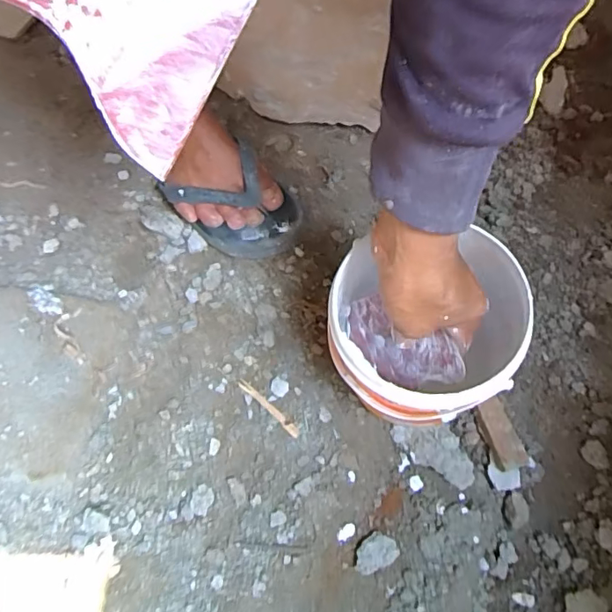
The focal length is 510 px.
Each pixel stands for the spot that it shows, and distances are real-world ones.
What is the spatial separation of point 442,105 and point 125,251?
0.452m

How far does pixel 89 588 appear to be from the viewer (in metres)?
0.488

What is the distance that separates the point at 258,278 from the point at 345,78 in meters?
0.310

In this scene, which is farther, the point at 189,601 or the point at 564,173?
the point at 564,173

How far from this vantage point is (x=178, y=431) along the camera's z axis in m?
0.533

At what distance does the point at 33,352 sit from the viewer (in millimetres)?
546

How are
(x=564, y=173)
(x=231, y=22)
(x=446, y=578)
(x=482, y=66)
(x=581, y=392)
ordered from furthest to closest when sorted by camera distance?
(x=564, y=173) → (x=581, y=392) → (x=446, y=578) → (x=231, y=22) → (x=482, y=66)

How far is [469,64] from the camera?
9.23 inches

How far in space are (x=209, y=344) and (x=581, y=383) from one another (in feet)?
1.310

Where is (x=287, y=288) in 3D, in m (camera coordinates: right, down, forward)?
(-0.022, -0.020, 0.585)

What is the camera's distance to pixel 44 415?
52.3cm

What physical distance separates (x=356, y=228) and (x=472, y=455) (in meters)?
0.284

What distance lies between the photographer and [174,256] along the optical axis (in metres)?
0.604

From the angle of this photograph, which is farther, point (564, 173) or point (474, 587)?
point (564, 173)

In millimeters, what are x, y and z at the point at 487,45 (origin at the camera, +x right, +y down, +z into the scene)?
(80, -115, 226)

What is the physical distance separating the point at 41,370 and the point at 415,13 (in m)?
0.490

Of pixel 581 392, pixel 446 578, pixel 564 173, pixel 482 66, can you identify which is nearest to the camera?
pixel 482 66

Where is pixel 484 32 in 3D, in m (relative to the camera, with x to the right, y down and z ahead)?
(0.078, -0.119, 0.223)

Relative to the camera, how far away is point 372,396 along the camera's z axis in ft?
1.452

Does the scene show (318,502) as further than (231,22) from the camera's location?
Yes

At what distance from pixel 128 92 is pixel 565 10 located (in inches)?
8.43

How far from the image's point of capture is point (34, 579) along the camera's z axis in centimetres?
48.9

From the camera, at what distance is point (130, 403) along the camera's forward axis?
540mm
